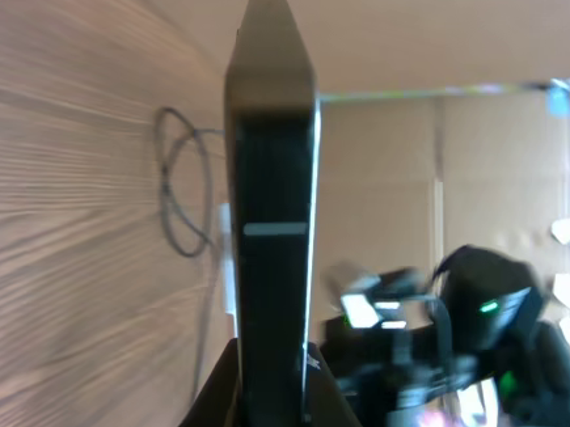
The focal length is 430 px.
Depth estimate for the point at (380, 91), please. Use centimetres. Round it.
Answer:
~105 centimetres
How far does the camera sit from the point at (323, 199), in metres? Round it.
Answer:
~1.15 metres
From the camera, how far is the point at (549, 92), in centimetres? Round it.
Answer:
~103 centimetres
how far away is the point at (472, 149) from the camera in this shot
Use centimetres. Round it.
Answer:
~107 centimetres
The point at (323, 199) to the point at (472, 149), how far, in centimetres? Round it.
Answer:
~40 centimetres
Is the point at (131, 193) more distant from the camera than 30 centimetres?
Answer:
yes
